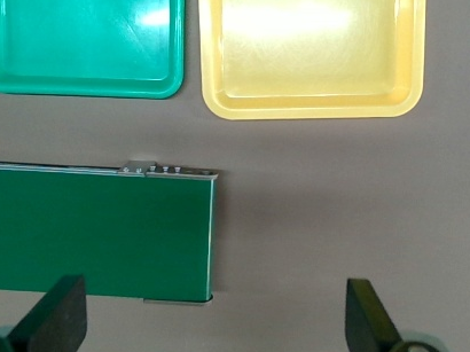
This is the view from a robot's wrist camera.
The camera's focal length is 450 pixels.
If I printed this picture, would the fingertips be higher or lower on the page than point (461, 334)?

higher

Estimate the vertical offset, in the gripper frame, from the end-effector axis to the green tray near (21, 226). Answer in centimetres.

down: 9.7 centimetres

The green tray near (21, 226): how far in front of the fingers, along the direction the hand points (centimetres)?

approximately 35.0 centimetres

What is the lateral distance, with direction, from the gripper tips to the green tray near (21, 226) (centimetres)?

left: 25.5 centimetres

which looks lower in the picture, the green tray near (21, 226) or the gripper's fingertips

the gripper's fingertips

